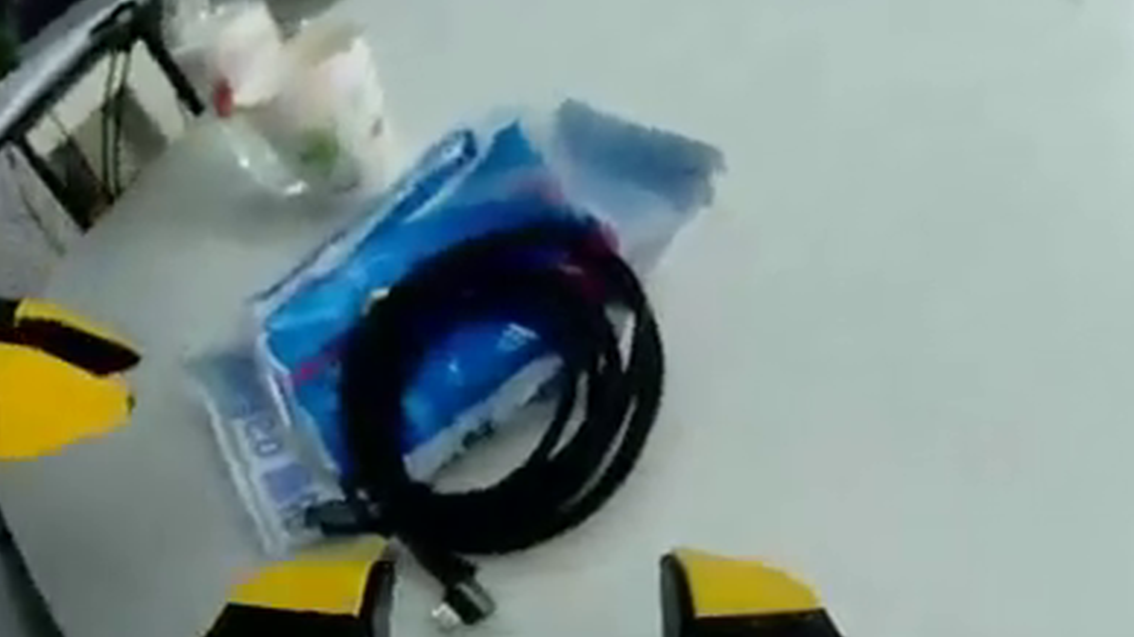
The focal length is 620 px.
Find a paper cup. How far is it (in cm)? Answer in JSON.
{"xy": [322, 118], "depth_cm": 28.4}
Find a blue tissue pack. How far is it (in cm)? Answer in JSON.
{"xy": [504, 176], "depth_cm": 23.2}
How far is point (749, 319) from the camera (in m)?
0.20
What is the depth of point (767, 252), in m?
0.22
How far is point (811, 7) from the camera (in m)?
0.33
